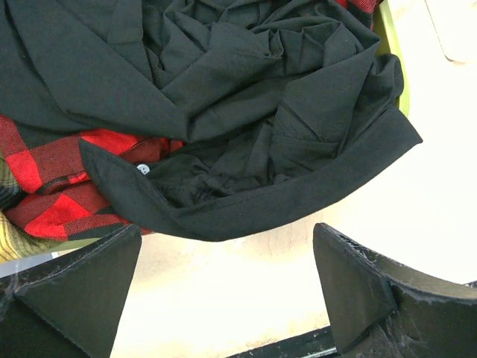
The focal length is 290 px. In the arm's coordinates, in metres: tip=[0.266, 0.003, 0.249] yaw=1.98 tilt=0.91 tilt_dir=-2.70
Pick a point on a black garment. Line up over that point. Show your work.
Black garment: pixel (279, 96)
Spot straight below the gripper: (230, 225)
Error right in the image ≈ 0.035 m
Error up in the image ≈ 0.097 m
Image right, in the arm's axes = (cos(yaw), sin(yaw)) = (cos(1.98), sin(1.98)) = (-0.398, 0.917)
Image up, in the arm's axes = (-sin(yaw), cos(yaw)) = (-0.917, -0.398)
Move = error right * image right + error up * image up = 0.035 * (-0.398, 0.917) + 0.097 * (-0.917, -0.398) = (-0.103, -0.007) m
Target = tip + move = (0.266, 0.003) + (-0.103, -0.007) = (0.163, -0.004) m
Length of the move = sqrt((-0.103)^2 + (-0.007)^2) = 0.103 m
Lined up to begin with (within 0.02 m)? 0.103 >= 0.02, so no
